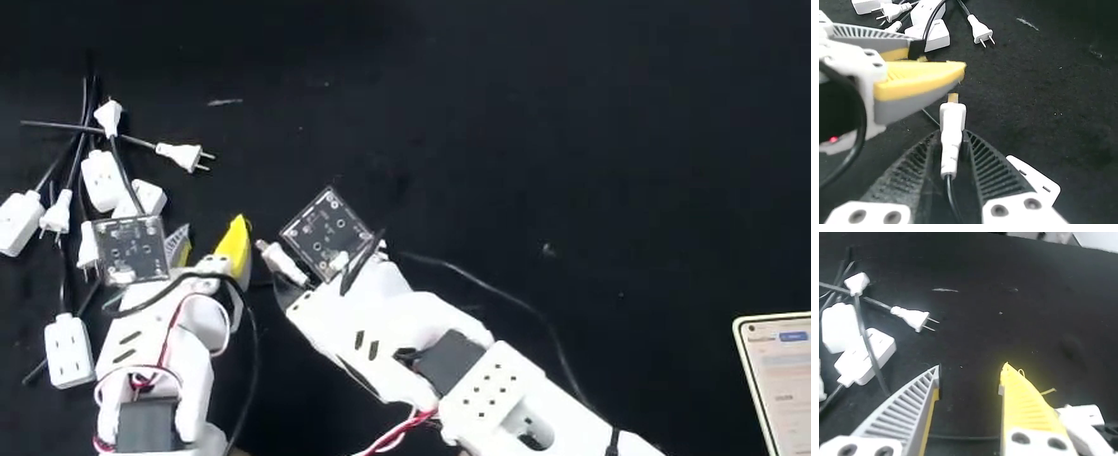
Between the plug seen at <952, 135> and the surface at <1081, 89>, which is at greater depth?
surface at <1081, 89>
How far is the plug seen at <952, 135> located from the surface at <926, 90>? In centimetres, please. Just the number.
3.1
How far from the camera would you say the surface at <950, 76> is? In centimetres, please. Just the number.
11.6
How far away does the surface at <926, 90> sit from the point where this was shot? In centimetres, please. Just the number.
10.6
